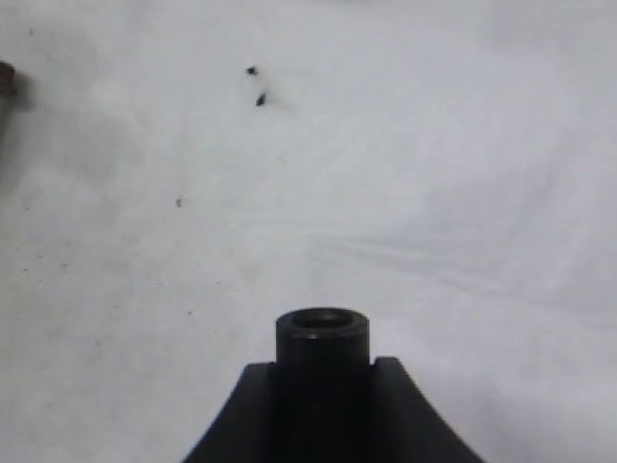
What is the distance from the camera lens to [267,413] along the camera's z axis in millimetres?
95

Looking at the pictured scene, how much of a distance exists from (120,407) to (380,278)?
101mm

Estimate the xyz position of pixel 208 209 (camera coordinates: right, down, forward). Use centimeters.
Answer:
(-3.5, -0.8, 20.5)

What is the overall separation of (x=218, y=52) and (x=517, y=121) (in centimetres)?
10.5

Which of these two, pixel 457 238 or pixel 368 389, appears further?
pixel 457 238

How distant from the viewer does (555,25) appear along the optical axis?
19.6cm

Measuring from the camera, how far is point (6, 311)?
21.0 centimetres

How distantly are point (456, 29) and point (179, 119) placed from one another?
0.326ft

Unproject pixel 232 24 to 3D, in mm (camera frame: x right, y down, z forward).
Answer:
(-26, -71, 203)

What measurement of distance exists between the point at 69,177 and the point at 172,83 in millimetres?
49

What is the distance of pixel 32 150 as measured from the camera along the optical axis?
20.8 cm

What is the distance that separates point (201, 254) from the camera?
20.5 centimetres

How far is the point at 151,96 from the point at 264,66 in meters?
0.041

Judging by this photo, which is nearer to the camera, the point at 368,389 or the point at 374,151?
the point at 368,389

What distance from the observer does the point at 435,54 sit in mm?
199

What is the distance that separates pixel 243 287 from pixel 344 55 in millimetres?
87

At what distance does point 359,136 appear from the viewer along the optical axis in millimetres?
201

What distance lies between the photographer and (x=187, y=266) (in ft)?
0.674

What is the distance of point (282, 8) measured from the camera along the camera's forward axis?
0.202 meters

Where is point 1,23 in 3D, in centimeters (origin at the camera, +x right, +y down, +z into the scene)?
(-10.7, -7.3, 20.8)

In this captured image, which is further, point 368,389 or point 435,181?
point 435,181
